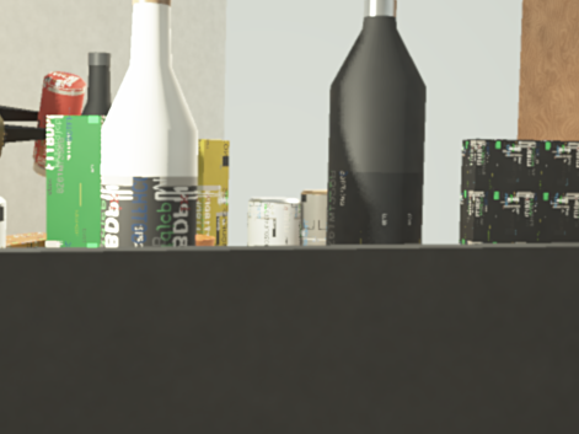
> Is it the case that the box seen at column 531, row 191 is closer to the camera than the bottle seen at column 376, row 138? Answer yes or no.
No
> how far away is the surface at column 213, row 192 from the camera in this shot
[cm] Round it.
122
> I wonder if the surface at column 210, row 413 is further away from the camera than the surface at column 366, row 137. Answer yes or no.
No
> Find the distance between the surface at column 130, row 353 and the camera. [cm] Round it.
43
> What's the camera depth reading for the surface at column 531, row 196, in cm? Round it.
111
